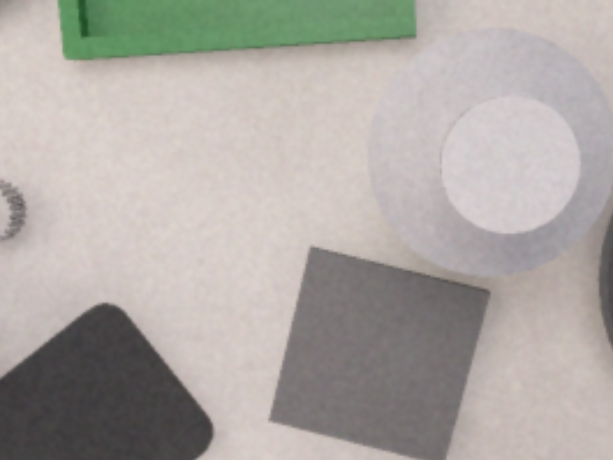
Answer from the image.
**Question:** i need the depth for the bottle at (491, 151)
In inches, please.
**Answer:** The depth is 8.2 inches.

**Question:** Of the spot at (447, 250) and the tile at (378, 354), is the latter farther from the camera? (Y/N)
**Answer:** Y

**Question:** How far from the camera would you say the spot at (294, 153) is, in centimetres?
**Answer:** Around 37.0 centimetres.

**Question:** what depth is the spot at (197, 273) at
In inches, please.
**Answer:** About 15.0 inches from the camera.

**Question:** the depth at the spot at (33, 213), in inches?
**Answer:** The depth is 15.1 inches.

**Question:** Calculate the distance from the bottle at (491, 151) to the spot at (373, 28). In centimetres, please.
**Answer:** 15.1 centimetres or so.

